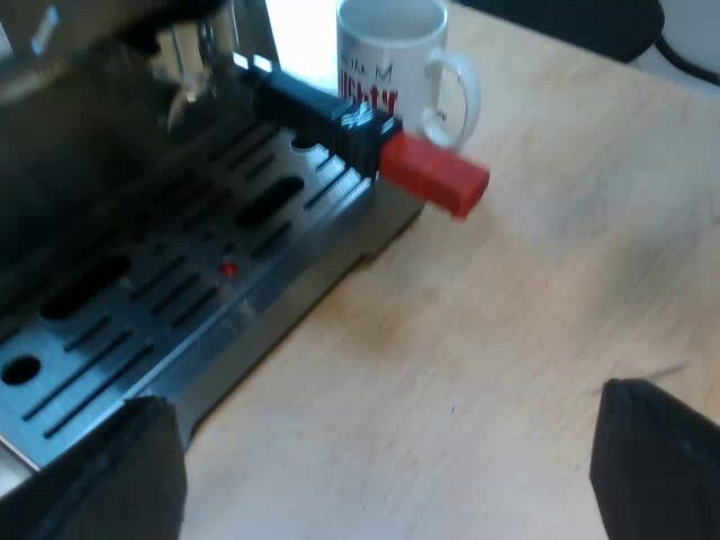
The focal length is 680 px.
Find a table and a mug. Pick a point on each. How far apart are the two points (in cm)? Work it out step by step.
Table: pixel (506, 326), depth ≈ 43.3 cm
Mug: pixel (394, 68), depth ≈ 48.0 cm
Offset across the image ≈ 19.2 cm
Depth offset = 48.0 - 43.3 = 4.7 cm
Total distance = sqrt(offset across the image^2 + depth offset^2) = sqrt(19.2^2 + 4.7^2) = 19.8 cm
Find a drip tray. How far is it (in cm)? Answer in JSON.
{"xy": [135, 326], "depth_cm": 35.8}
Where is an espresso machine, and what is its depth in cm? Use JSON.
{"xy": [79, 146], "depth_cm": 37.9}
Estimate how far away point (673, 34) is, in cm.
136.4
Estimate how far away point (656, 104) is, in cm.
58.5
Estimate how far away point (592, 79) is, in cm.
60.6
